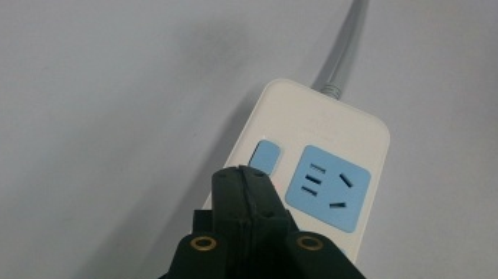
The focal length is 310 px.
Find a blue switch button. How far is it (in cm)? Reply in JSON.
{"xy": [266, 154], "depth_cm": 15.3}
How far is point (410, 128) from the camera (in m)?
0.20
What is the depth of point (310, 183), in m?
0.15
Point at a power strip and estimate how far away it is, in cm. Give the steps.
Position in the image: (313, 141)
Opposite edges: (245, 127), (374, 194)
Size in the image = sqrt((374 - 245)^2 + (194 - 127)^2) = 145 px
Real size: about 7.0 cm
Distance = focal length * real size / size in the image = 310 * 7.0 / 145 = 15.0 cm
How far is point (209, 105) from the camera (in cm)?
19.5
